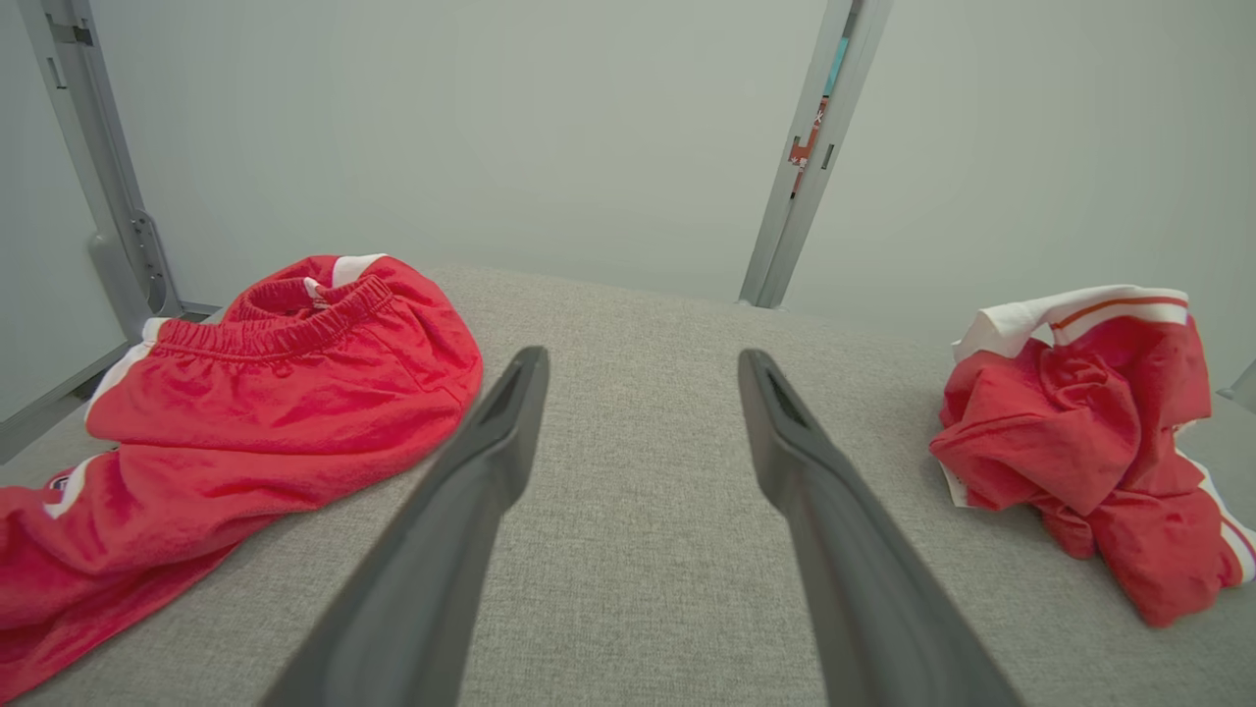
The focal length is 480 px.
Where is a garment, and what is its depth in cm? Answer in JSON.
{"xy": [1079, 441], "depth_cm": 22.3}
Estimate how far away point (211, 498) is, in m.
0.188
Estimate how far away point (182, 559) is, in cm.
17.0
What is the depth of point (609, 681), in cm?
17.6
